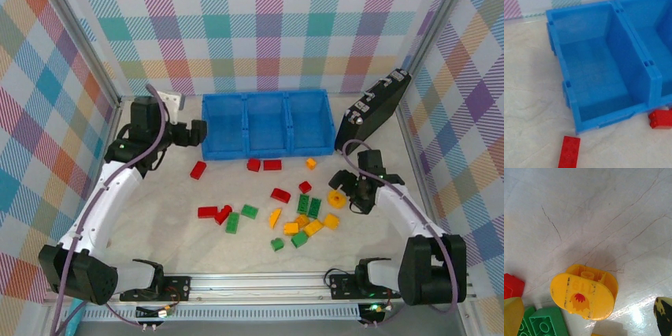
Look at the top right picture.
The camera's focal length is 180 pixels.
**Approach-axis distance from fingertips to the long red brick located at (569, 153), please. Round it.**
15 centimetres

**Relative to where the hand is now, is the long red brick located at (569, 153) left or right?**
left

